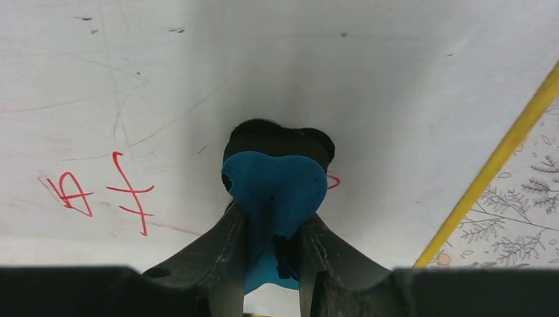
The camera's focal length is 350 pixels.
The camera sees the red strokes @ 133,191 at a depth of 0.16 m.
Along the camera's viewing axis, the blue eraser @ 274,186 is 0.12 m out.
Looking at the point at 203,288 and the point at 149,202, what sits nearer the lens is the point at 203,288.
